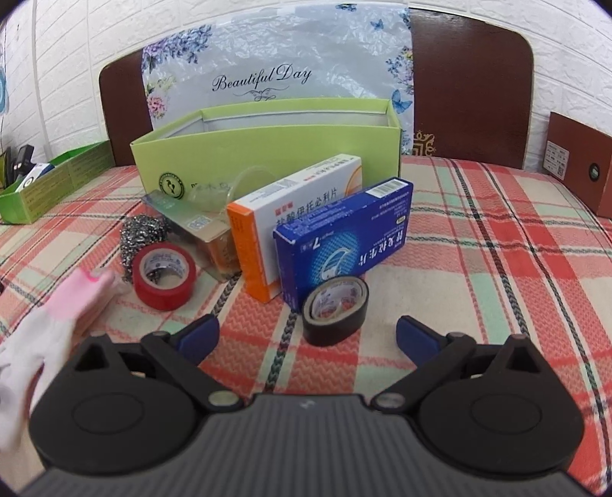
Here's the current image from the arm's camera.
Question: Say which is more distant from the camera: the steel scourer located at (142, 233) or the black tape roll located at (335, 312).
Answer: the steel scourer

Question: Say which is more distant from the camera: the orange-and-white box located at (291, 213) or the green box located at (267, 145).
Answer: the green box

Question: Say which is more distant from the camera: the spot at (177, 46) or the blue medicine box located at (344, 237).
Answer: the spot at (177, 46)

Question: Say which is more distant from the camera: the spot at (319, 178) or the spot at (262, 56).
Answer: the spot at (262, 56)

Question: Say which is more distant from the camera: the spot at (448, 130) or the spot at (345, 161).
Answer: the spot at (448, 130)

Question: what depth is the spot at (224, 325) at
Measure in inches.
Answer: 6.5 inches

